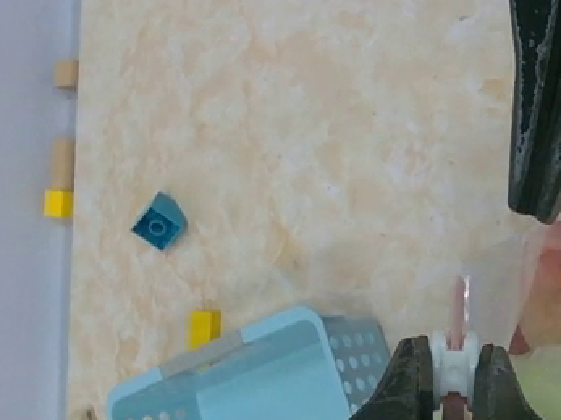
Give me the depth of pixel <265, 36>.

about 23.6 inches

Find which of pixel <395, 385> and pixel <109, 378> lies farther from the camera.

pixel <109, 378>

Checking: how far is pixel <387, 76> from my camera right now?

about 20.6 inches

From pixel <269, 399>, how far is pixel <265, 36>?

about 11.5 inches

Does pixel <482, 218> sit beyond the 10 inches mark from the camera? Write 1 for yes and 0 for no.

1

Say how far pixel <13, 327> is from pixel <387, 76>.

about 17.0 inches

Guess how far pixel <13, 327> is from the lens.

about 28.4 inches

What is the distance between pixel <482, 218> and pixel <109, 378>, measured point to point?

about 15.5 inches

